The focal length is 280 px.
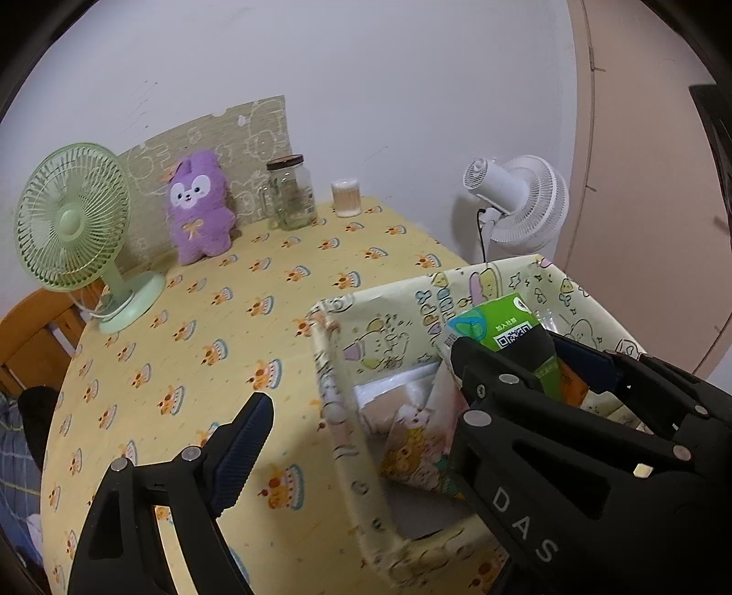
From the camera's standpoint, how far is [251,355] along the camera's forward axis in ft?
0.924

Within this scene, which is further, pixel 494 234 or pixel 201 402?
pixel 494 234

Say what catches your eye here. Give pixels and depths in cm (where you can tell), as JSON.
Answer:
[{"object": "purple bunny plush", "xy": [199, 206], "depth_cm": 42.2}, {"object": "white pack", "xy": [394, 385], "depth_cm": 22.4}, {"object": "cartoon-printed pack", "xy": [421, 449], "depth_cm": 15.6}, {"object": "green desk fan", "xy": [73, 220]}, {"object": "white fan", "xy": [522, 202], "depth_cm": 58.8}, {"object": "glass jar", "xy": [291, 192]}]

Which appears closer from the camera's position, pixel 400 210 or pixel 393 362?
pixel 393 362

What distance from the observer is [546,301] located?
202 mm

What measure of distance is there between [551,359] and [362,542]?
0.112 metres

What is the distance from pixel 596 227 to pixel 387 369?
1121 mm

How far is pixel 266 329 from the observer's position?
310 mm

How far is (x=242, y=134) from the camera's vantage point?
451 millimetres

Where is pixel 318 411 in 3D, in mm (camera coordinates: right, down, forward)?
(-43, 77, 228)

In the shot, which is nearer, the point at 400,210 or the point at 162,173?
the point at 162,173

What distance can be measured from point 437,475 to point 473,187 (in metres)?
0.631

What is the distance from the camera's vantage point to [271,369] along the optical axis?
26.7cm

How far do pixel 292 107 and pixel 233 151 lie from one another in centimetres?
15.6

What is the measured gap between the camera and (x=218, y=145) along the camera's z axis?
44.1cm

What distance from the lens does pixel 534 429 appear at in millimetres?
64

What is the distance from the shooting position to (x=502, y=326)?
0.406 feet

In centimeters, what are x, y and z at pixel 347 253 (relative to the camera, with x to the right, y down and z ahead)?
(-3.3, -10.1, 41.9)
